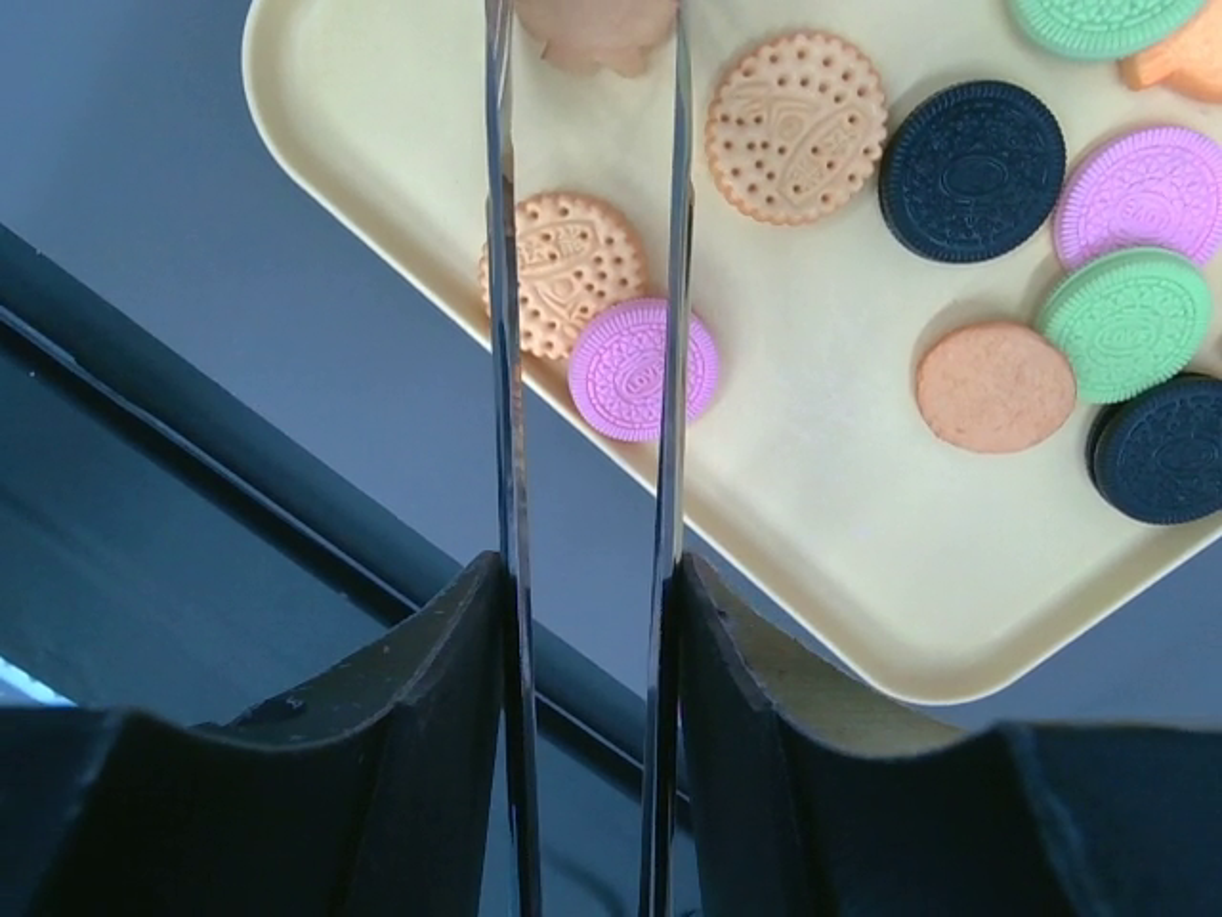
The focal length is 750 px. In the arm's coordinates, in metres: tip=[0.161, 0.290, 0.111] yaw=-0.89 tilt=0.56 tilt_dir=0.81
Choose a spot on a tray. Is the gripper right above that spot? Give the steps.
Tray: at (944, 564)
Where the gripper would land: (618, 442)
Error right in the picture ≈ 0.110 m
Error up in the picture ≈ -0.043 m
Picture right, in the arm's axes = (cos(yaw), sin(yaw)) = (cos(-0.89), sin(-0.89)) = (0.629, -0.777)
Picture up, in the arm's axes = (-sin(yaw), cos(yaw)) = (0.777, 0.629)
Move = error right × picture right + error up × picture up = 0.110 × (0.629, -0.777) + (-0.043) × (0.777, 0.629) = (0.036, -0.113) m
New position = tip + move = (0.161, 0.290) + (0.036, -0.113) = (0.197, 0.177) m
Distance to move = √(0.036² + (-0.113)²) = 0.119 m
Lined up (within 0.02 m)? 0.119 ≥ 0.02, so no
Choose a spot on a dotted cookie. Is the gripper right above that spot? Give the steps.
Dotted cookie: at (579, 249)
Where the gripper would land: (618, 442)
Error right in the picture ≈ -0.011 m
Error up in the picture ≈ 0.058 m
Picture right, in the arm's axes = (cos(yaw), sin(yaw)) = (cos(-0.89), sin(-0.89)) = (0.629, -0.777)
Picture up, in the arm's axes = (-sin(yaw), cos(yaw)) = (0.777, 0.629)
Move = error right × picture right + error up × picture up = -0.011 × (0.629, -0.777) + 0.058 × (0.777, 0.629) = (0.038, 0.045) m
New position = tip + move = (0.161, 0.290) + (0.038, 0.045) = (0.199, 0.335) m
Distance to move = √(0.038² + 0.045²) = 0.059 m
Lined up (within 0.02 m)? 0.059 ≥ 0.02, so no
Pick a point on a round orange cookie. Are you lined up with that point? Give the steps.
Round orange cookie: at (795, 132)
Where the gripper would land: (618, 442)
Error right in the picture ≈ 0.046 m
Error up in the picture ≈ 0.089 m
Picture right, in the arm's axes = (cos(yaw), sin(yaw)) = (cos(-0.89), sin(-0.89)) = (0.629, -0.777)
Picture up, in the arm's axes = (-sin(yaw), cos(yaw)) = (0.777, 0.629)
Move = error right × picture right + error up × picture up = 0.046 × (0.629, -0.777) + 0.089 × (0.777, 0.629) = (0.098, 0.020) m
New position = tip + move = (0.161, 0.290) + (0.098, 0.020) = (0.259, 0.310) m
Distance to move = √(0.098² + 0.020²) = 0.100 m
Lined up (within 0.02 m)? 0.100 ≥ 0.02, so no
